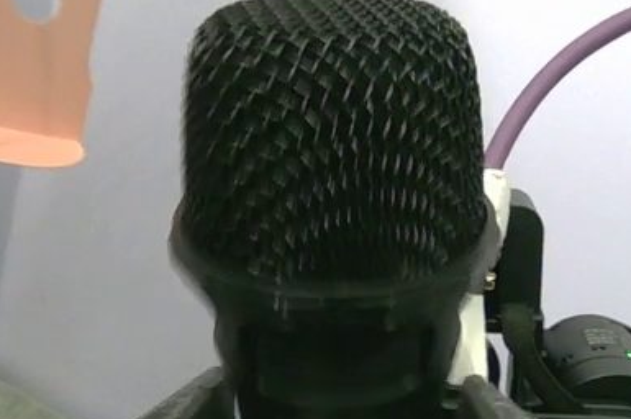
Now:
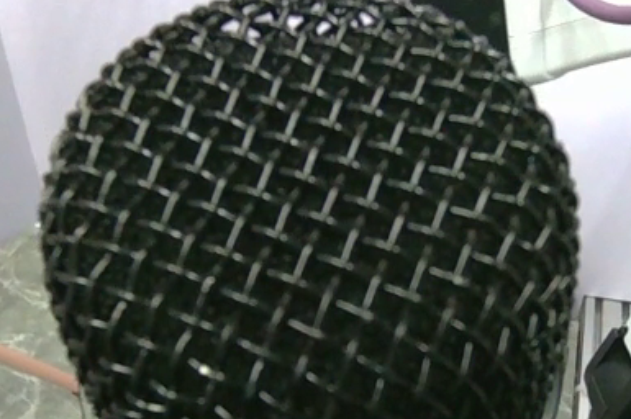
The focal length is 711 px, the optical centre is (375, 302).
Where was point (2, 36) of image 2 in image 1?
[20, 178]
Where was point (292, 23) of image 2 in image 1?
moved
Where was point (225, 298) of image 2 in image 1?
moved
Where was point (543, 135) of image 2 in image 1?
moved
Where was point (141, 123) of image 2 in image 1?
moved
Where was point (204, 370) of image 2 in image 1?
moved
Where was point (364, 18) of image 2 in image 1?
moved
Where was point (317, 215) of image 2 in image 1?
moved
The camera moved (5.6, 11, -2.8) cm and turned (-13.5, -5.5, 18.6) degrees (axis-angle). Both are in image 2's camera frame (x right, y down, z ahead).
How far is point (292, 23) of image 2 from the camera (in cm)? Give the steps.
Same point in image 1: it moved, so can't triangulate
Estimated depth: about 7.5 cm
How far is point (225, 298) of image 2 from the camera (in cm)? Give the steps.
Same point in image 1: it moved, so can't triangulate
Estimated depth: about 6.7 cm
